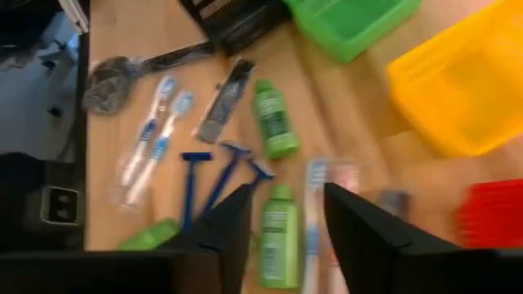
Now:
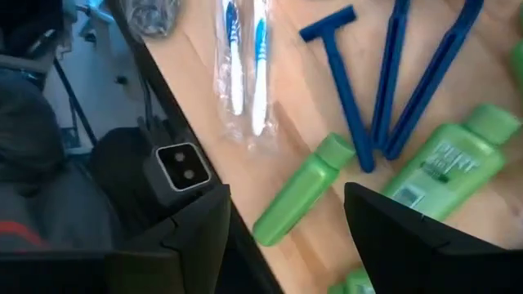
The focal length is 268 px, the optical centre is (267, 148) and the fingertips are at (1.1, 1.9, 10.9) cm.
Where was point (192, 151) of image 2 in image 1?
[74, 197]
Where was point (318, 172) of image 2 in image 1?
[147, 241]
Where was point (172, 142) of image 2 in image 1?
[63, 185]
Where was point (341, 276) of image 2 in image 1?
out of view
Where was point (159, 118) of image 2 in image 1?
[67, 162]
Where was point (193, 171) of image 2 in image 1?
[67, 212]
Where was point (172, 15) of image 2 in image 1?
[115, 107]
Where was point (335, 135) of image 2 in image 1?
[171, 220]
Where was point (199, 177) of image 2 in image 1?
[69, 218]
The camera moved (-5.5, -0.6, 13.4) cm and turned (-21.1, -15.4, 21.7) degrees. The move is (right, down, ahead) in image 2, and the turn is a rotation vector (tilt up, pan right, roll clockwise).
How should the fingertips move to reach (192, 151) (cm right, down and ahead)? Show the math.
Same point in image 1: (74, 197)
Lens distortion: small, but the shift is too small to rely on once the turn is undone
Depth ≈ 24.2 cm
Right of the camera = (x - centre x) · depth / focal length = (192 - 267) · 24.2 / 268 = -6.8 cm
Down from the camera = (y - centre y) · depth / focal length = (151 - 148) · 24.2 / 268 = 0.3 cm
Offset = (right, down, depth) - fingertips = (-6.8, 0.3, 24.2) - (1.1, 1.9, 10.9) = (-7.9, -1.6, 13.3) cm
Between the fingers? no
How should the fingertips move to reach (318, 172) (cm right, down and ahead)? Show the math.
Same point in image 1: (147, 241)
Lens distortion: small
With the camera's turn undone = (147, 241) rotated by (21.1, 15.4, -21.7) degrees = (250, 158)
Disparity in x = 250 - 318 = -68 px
Pixels from centre = 250 - 267 = -17 px
Depth = (focal length · move right - pixels from centre · move ahead) / disparity = (268 · (-5.5) - (-17) · 13.4) / (-68) = (-1474 - (-227.8)) / (-68) = -1246.2 / (-68) = 18.3 cm
Right of the camera = (x - centre x) · depth / focal length = (318 - 267) · 18.3 / 268 = 3.5 cm
Down from the camera = (y - centre y) · depth / focal length = (172 - 148) · 18.3 / 268 = 1.6 cm
Offset = (right, down, depth) - fingertips = (3.5, 1.6, 18.3) - (1.1, 1.9, 10.9) = (2.4, -0.3, 7.4) cm
Between the fingers? no
